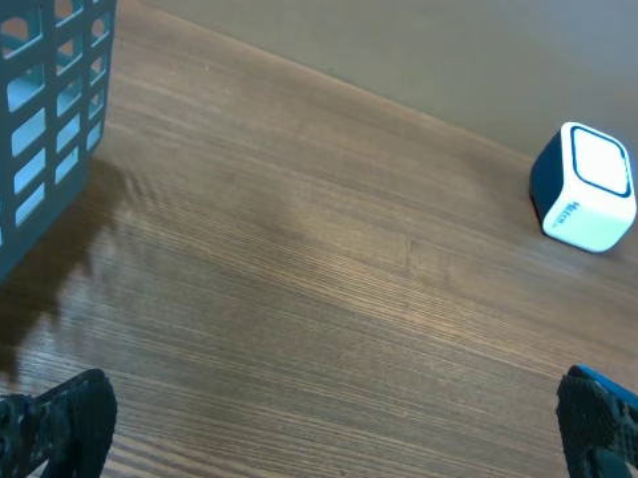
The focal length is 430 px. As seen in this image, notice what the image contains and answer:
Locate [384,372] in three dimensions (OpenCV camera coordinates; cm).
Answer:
(4.3, 8.6, 27.5)

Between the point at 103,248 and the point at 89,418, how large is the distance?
21.7 centimetres

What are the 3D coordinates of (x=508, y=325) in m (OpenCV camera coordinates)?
(0.153, 0.070, 0.340)

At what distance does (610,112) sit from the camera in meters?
0.541

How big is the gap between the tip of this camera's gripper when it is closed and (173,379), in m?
0.167

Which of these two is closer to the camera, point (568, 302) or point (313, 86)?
point (568, 302)

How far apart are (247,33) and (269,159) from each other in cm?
26.0

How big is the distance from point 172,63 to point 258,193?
0.217 m

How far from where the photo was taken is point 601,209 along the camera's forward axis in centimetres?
42.6

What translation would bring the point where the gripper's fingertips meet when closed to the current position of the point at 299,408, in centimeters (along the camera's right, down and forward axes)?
(-1.4, 6.2, 14.8)

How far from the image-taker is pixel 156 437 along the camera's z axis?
21.2 centimetres

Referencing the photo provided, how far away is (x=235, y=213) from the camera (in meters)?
0.339

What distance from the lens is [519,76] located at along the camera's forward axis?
0.534 m

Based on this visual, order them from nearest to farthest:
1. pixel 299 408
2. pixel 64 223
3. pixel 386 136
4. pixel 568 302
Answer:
pixel 299 408
pixel 64 223
pixel 568 302
pixel 386 136

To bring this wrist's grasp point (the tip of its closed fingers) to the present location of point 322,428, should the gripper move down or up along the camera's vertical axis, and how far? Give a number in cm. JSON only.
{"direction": "down", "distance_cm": 7.1}

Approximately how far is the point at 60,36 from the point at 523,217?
17.43 inches

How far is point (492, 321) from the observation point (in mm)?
338

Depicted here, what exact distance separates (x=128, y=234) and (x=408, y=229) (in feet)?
0.760

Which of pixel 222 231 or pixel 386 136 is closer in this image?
pixel 222 231

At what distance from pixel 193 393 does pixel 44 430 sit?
167 millimetres

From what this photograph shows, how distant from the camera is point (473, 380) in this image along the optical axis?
292 millimetres

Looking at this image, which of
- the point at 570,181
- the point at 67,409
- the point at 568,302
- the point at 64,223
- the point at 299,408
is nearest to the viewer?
the point at 67,409

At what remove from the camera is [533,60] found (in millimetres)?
520

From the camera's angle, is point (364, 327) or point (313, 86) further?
point (313, 86)

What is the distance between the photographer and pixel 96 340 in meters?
0.238

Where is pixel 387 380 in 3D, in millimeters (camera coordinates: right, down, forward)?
(44, 90, 272)

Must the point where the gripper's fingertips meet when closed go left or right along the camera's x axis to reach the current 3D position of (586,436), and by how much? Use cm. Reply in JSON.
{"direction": "right", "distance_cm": 4.8}
